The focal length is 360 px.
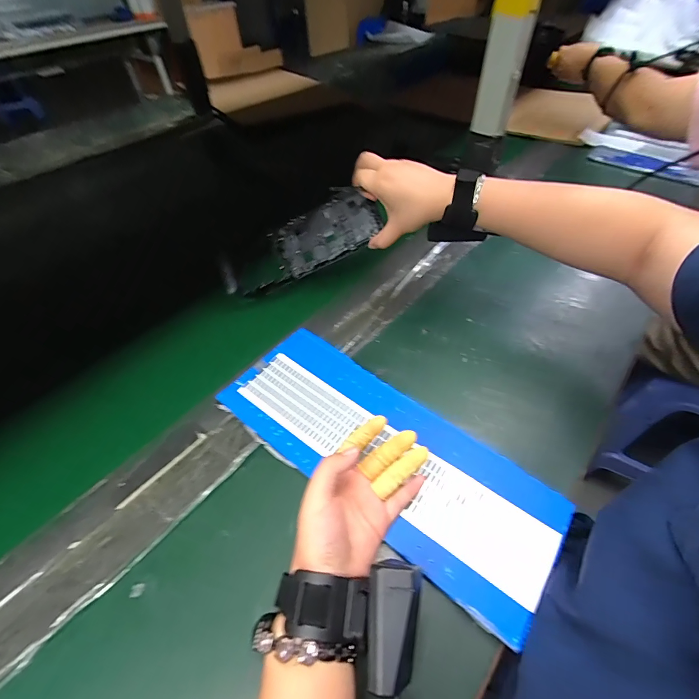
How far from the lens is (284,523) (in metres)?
0.316

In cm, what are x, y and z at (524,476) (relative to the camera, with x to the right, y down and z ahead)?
(16.1, 11.6, 33.0)

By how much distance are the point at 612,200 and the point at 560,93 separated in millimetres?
959

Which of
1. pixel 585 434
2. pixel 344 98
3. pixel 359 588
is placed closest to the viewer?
pixel 359 588

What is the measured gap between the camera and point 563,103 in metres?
1.048

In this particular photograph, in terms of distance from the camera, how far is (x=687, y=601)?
183 mm

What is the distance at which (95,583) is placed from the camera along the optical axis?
0.935 feet

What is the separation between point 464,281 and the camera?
523 mm

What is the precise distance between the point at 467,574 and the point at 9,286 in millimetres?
944

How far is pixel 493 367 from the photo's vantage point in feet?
1.369

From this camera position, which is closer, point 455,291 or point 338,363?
point 338,363

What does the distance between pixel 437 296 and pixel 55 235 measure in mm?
793

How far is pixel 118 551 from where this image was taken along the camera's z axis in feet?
0.980

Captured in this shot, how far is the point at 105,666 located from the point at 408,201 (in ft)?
1.580

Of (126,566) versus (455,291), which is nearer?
(126,566)

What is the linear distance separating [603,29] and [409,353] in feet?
4.284

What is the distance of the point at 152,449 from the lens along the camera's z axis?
13.91 inches

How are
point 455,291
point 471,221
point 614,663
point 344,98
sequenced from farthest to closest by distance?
point 344,98 → point 455,291 → point 471,221 → point 614,663

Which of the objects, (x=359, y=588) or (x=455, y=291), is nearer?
(x=359, y=588)

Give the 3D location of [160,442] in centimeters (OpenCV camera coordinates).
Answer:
(-18.9, 9.3, 35.8)

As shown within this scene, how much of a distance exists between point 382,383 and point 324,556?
0.645ft

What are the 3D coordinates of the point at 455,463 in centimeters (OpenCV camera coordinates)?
(10.0, 10.7, 33.7)

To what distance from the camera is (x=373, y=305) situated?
1.591 ft
